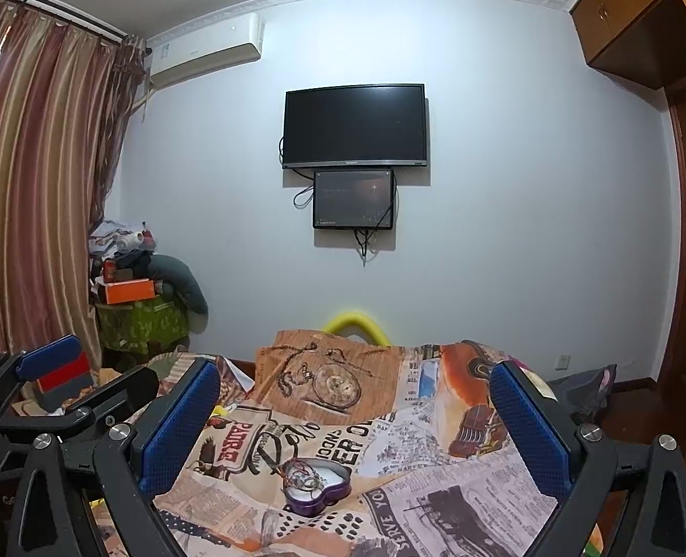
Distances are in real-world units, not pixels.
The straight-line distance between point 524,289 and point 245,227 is 1.56 meters.
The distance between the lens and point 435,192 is 1.51 meters.
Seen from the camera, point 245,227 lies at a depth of 1.73 meters.
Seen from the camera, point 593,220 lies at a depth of 1.35 meters.
